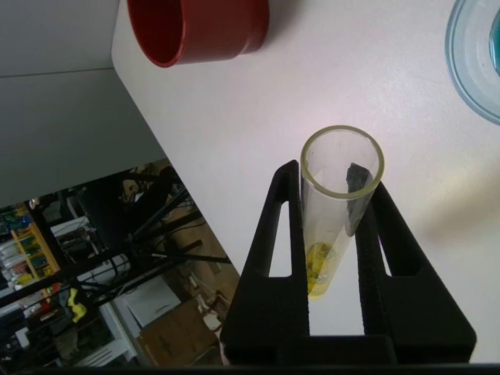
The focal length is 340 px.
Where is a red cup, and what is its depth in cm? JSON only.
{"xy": [197, 28], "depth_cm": 24.1}
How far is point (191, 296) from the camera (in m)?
2.60
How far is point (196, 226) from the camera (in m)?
2.25
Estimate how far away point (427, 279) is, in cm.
7.9
